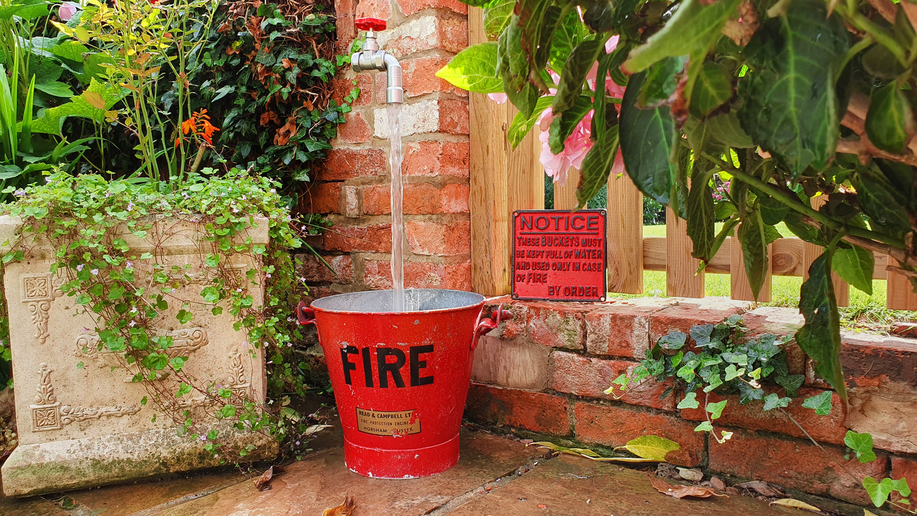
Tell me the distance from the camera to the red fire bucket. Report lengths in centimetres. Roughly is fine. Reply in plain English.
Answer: Seen from the camera, the red fire bucket lies at a depth of 115 centimeters.
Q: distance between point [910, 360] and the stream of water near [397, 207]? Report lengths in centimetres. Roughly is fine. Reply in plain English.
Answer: A straight line from point [910, 360] to the stream of water near [397, 207] would be 78 centimeters long.
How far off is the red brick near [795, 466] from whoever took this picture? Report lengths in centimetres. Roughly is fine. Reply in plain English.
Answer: Measured from the camera, the red brick near [795, 466] is 108 centimeters away.
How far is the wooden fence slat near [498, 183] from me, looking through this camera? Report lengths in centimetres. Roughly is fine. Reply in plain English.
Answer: From the lens, the wooden fence slat near [498, 183] is about 139 centimeters away.
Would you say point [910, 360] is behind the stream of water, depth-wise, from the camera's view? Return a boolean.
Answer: False
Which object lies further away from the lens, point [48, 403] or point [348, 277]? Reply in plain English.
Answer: As for point [48, 403] and point [348, 277], the farther away is point [348, 277].
